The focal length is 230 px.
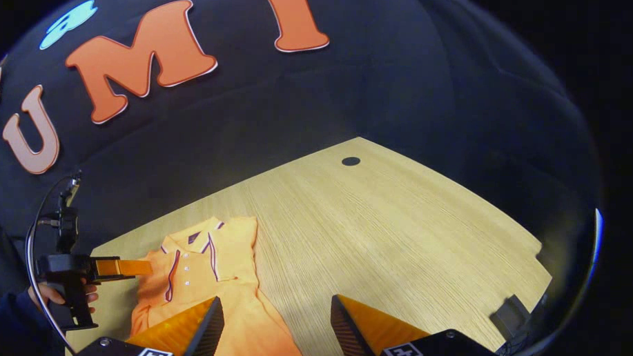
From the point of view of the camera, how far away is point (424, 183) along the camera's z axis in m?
0.48

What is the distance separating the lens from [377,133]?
2.580ft

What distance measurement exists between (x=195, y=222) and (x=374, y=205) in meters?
0.43

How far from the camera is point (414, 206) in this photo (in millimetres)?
420

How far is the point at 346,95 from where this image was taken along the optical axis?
65.0 cm

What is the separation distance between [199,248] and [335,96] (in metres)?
0.59

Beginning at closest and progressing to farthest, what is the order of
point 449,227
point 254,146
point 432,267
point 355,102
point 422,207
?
point 432,267 → point 449,227 → point 422,207 → point 254,146 → point 355,102

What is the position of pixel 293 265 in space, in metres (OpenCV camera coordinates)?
(-0.033, 0.162, 0.336)

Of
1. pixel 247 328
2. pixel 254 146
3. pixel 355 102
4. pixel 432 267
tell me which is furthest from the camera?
pixel 355 102

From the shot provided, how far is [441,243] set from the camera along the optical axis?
327 millimetres

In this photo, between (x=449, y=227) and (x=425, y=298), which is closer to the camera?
(x=425, y=298)

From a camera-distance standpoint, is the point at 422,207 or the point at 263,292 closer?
the point at 263,292

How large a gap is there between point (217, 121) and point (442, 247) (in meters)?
0.58

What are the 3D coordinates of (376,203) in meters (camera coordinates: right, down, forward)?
(0.127, 0.057, 0.449)

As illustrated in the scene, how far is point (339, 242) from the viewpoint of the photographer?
370 millimetres

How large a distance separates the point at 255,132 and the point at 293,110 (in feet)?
0.43

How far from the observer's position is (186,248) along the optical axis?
388mm

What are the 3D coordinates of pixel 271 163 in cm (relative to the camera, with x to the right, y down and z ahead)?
(-13.3, -5.0, 65.9)

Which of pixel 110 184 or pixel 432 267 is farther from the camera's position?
pixel 110 184

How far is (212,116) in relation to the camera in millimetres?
496

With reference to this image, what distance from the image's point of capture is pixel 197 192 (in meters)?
0.58

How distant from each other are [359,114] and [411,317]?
66.1cm

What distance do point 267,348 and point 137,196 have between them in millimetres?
573
